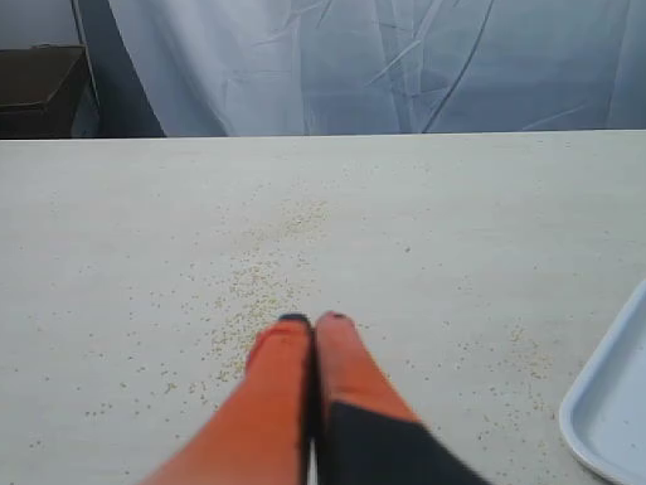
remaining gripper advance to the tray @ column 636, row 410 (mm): 190
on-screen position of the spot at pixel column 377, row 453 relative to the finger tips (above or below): below
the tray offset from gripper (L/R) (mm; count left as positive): -185
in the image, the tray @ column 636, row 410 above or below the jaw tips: below
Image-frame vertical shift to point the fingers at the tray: down
